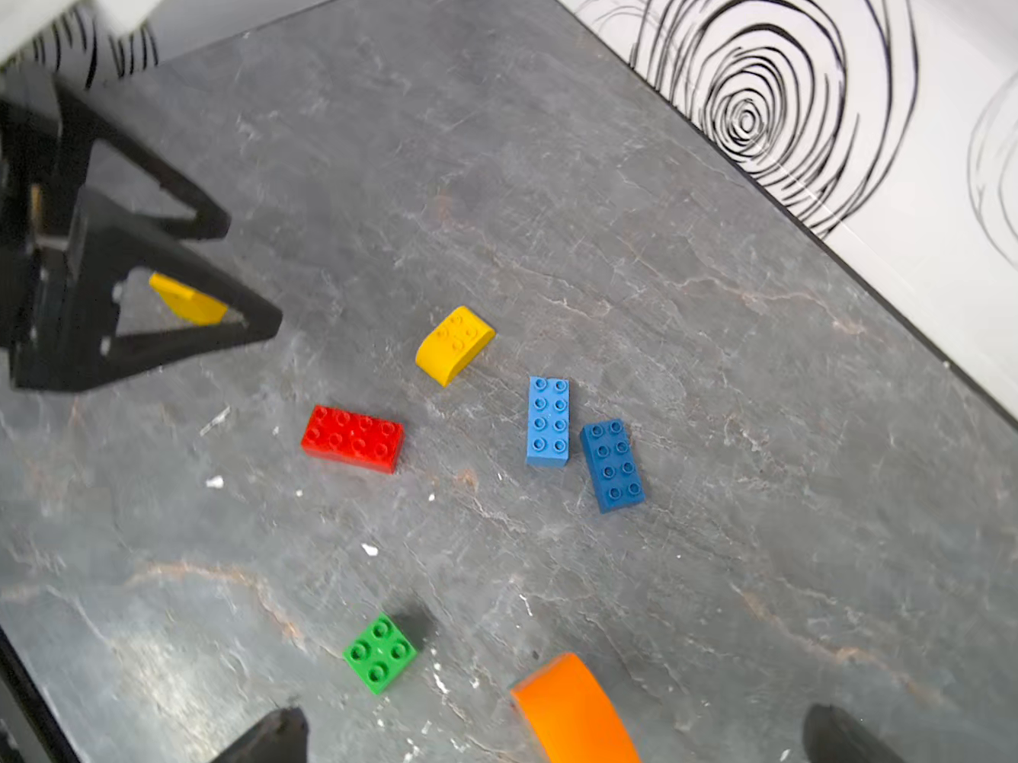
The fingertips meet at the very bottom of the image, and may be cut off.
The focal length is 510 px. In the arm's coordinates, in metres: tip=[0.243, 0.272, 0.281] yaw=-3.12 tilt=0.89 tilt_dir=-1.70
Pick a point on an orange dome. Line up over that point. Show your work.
Orange dome: at (581, 745)
Spot straight below the gripper: (487, 697)
Gap right in the image ≈ 0.032 m
Gap up in the image ≈ -0.013 m
Image right, in the arm's axes = (cos(yaw), sin(yaw)) = (cos(-3.12), sin(-3.12)) = (-1.000, -0.022)
Image up, in the arm's axes = (-sin(yaw), cos(yaw)) = (0.022, -1.000)
Move = gap right × image right + gap up × image up = 0.032 × (-1.000, -0.022) + (-0.013) × (0.022, -1.000) = (-0.032, 0.012) m
New position = tip + move = (0.243, 0.272) + (-0.032, 0.012) = (0.211, 0.284) m
Length of the move = √((-0.032)² + 0.012²) = 0.034 m
Lined up to begin with (within 0.02 m)? 0.034 ≥ 0.02, so no
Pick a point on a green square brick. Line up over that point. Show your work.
Green square brick: at (381, 652)
Spot straight below the gripper: (487, 697)
Gap right in the image ≈ -0.067 m
Gap up in the image ≈ 0.023 m
Image right, in the arm's axes = (cos(yaw), sin(yaw)) = (cos(-3.12), sin(-3.12)) = (-1.000, -0.022)
Image up, in the arm's axes = (-sin(yaw), cos(yaw)) = (0.022, -1.000)
Move = gap right × image right + gap up × image up = -0.067 × (-1.000, -0.022) + 0.023 × (0.022, -1.000) = (0.068, -0.022) m
New position = tip + move = (0.243, 0.272) + (0.068, -0.022) = (0.311, 0.250) m
Length of the move = √(0.068² + (-0.022)²) = 0.071 m
Lined up to begin with (within 0.02 m)? 0.071 ≥ 0.02, so no
